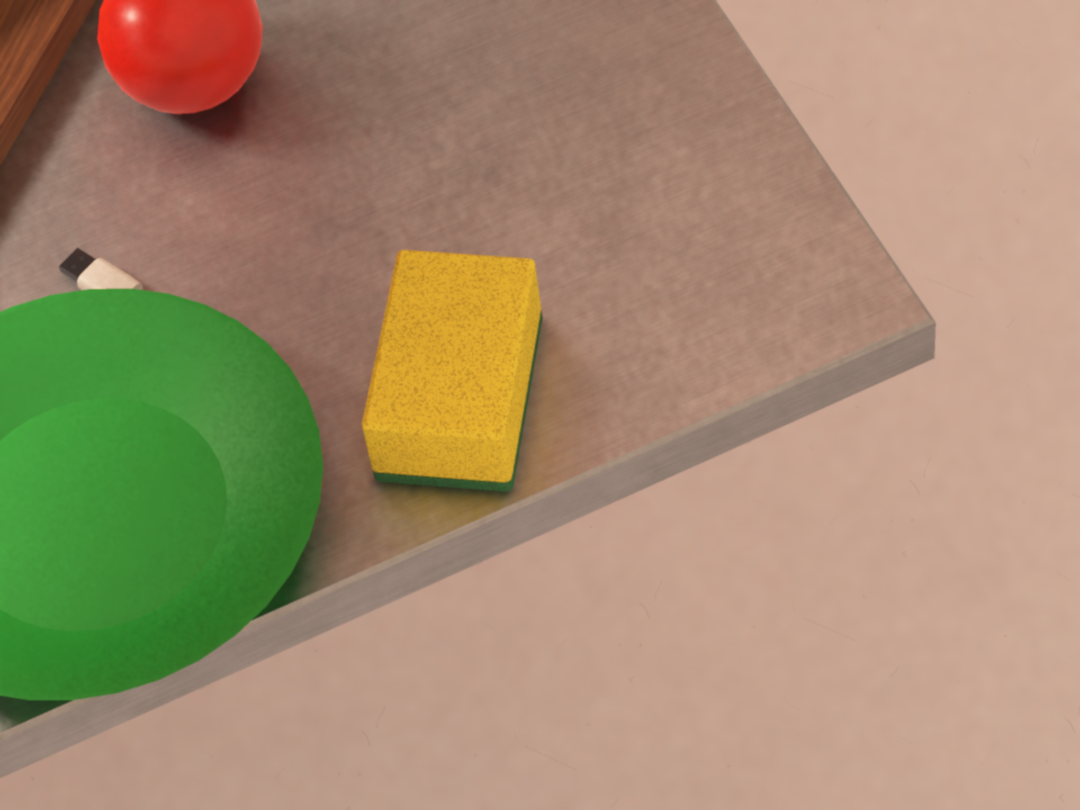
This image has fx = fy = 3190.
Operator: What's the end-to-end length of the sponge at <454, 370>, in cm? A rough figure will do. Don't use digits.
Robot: nine centimetres
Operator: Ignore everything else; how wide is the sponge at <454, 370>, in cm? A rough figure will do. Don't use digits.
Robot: six centimetres
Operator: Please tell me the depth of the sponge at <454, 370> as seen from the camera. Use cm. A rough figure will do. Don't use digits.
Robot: one hundred twenty-five centimetres
